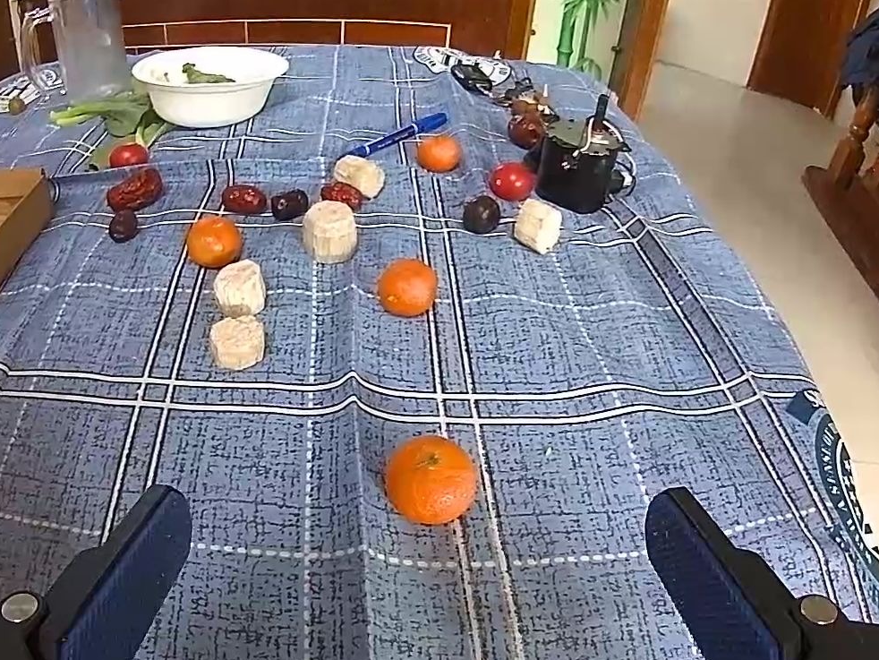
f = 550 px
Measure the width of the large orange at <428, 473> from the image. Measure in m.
0.036
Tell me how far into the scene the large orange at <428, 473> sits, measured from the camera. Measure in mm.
205
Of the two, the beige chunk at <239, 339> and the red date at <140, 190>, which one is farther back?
red date
